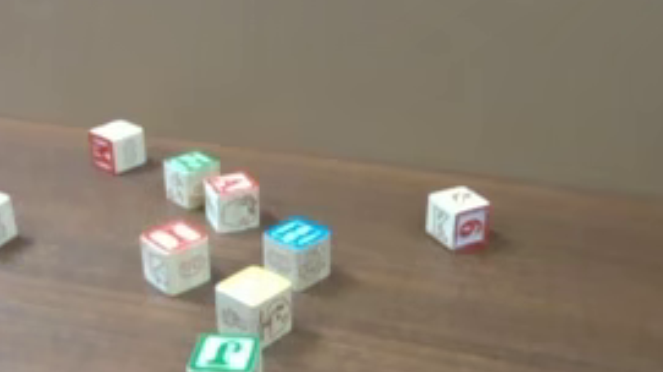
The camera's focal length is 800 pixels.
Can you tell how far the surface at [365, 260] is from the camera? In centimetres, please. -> Approx. 50.6 centimetres
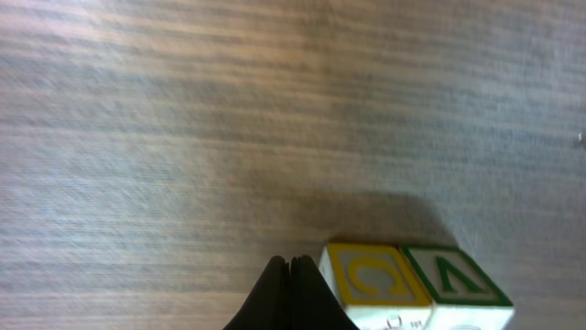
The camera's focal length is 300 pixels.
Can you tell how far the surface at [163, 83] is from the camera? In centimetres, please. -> Approx. 8.3 centimetres
